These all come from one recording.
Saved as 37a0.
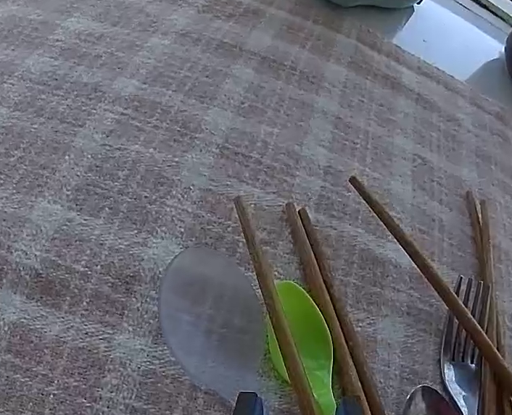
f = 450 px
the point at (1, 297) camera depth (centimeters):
13.8
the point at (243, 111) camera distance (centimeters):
21.9
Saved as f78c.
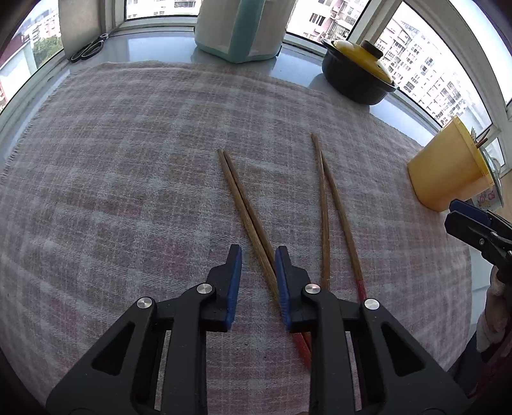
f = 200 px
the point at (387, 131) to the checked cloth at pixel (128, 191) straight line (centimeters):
42.7
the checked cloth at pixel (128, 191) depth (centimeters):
14.3
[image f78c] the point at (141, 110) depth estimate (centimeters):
18.2
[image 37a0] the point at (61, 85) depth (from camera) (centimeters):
19.7
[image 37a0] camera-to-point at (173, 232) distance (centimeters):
17.2
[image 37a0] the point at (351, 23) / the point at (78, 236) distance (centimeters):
24.5
